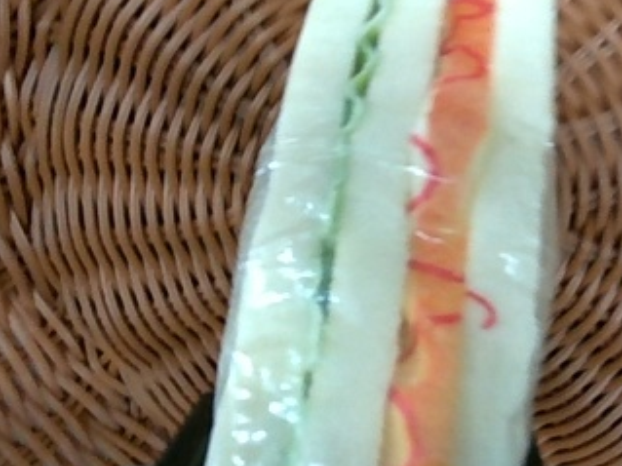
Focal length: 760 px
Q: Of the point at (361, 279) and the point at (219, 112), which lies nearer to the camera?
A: point at (361, 279)
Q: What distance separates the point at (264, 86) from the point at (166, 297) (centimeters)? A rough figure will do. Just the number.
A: 7
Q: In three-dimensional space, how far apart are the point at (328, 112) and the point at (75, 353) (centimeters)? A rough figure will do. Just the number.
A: 13
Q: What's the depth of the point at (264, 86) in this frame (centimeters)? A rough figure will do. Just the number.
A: 20
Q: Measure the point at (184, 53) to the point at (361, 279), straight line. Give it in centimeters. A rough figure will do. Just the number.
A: 10
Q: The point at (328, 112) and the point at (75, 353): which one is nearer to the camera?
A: point at (328, 112)
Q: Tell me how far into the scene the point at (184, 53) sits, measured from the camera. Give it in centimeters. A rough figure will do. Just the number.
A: 20
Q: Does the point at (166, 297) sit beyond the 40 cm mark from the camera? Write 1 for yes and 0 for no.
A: 0
